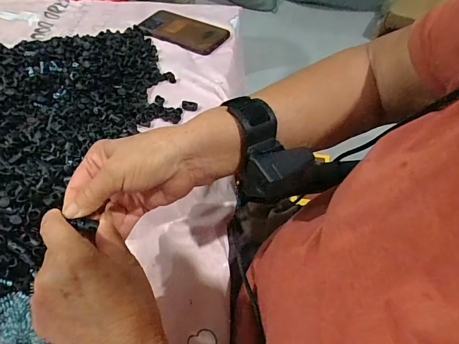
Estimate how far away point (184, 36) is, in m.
0.65
